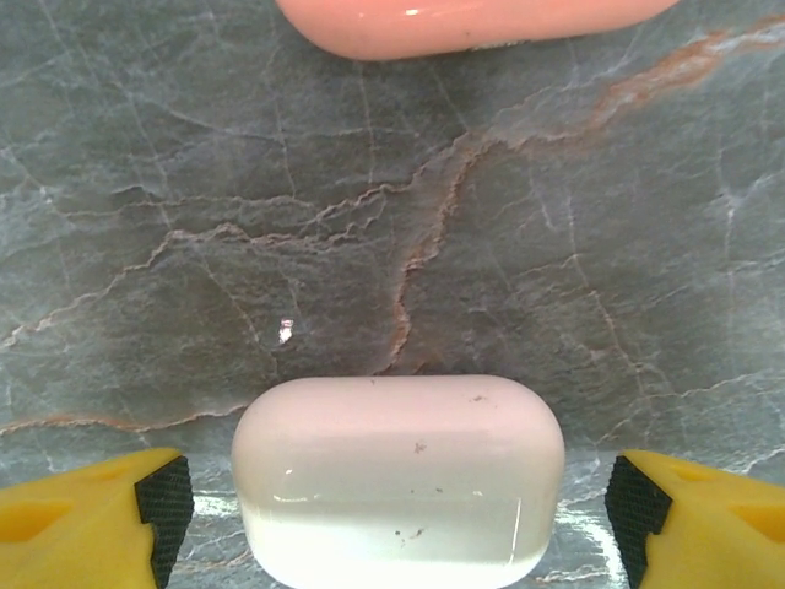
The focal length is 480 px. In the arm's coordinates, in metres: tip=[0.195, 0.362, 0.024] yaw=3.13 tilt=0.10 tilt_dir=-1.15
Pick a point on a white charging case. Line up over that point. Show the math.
White charging case: pixel (399, 473)
Where the gripper would land: (399, 470)
Gap right in the picture ≈ 0.001 m
Gap up in the picture ≈ 0.010 m
Picture right, in the arm's axes = (cos(yaw), sin(yaw)) = (cos(3.13), sin(3.13)) = (-1.000, 0.012)
Picture up, in the arm's axes = (-sin(yaw), cos(yaw)) = (-0.012, -1.000)
Move = gap right × picture right + gap up × picture up = 0.001 × (-1.000, 0.012) + 0.010 × (-0.012, -1.000) = (-0.001, -0.010) m
New position = tip + move = (0.195, 0.362) + (-0.001, -0.010) = (0.194, 0.352) m
Distance to move = √((-0.001)² + (-0.010)²) = 0.010 m
Lined up before the move (within 0.02 m)? 0.010 < 0.02, so yes
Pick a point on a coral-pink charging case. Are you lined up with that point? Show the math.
Coral-pink charging case: pixel (474, 22)
Where the gripper would land: (399, 470)
Gap right in the picture ≈ 0.010 m
Gap up in the picture ≈ 0.077 m
Picture right, in the arm's axes = (cos(yaw), sin(yaw)) = (cos(3.13), sin(3.13)) = (-1.000, 0.012)
Picture up, in the arm's axes = (-sin(yaw), cos(yaw)) = (-0.012, -1.000)
Move = gap right × picture right + gap up × picture up = 0.010 × (-1.000, 0.012) + 0.077 × (-0.012, -1.000) = (-0.011, -0.077) m
New position = tip + move = (0.195, 0.362) + (-0.011, -0.077) = (0.184, 0.285) m
Distance to move = √((-0.011)² + (-0.077)²) = 0.078 m
Lined up (within 0.02 m)? 0.078 ≥ 0.02, so no
